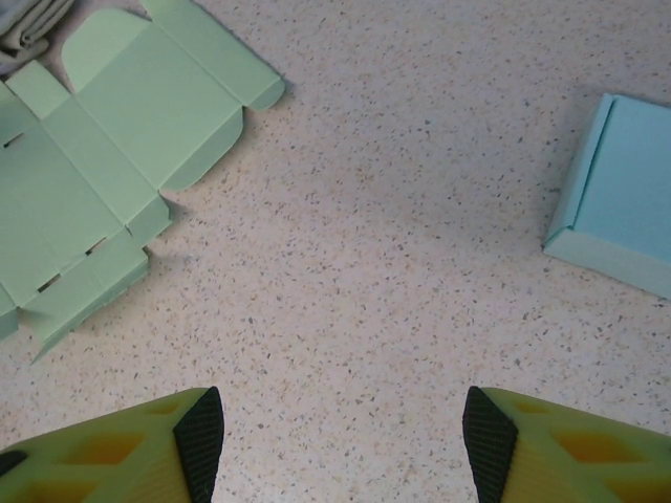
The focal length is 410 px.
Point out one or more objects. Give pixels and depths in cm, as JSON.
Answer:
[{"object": "blank", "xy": [105, 177], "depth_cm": 35.4}, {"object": "light blue box", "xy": [624, 204], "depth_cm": 25.0}]

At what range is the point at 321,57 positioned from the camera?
356mm

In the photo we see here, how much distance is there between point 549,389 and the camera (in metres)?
0.27

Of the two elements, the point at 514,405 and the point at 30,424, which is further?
the point at 30,424

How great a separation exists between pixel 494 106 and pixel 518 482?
1.029 feet

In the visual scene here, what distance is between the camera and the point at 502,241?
296 mm

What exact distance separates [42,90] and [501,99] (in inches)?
16.47

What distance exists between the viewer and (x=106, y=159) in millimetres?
359

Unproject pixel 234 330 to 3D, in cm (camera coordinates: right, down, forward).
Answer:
(-7.7, 5.6, 30.6)

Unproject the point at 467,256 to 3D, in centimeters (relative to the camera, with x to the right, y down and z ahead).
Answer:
(9.4, 0.0, 29.7)

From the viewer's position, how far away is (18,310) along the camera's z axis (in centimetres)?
33.2

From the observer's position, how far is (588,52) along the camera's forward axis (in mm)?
323

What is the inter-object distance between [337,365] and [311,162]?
159mm

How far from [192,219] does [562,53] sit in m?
0.33

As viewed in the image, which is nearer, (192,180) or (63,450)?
(63,450)

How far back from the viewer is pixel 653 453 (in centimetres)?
6.1

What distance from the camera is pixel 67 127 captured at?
37.3 centimetres

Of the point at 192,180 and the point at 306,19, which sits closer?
the point at 192,180
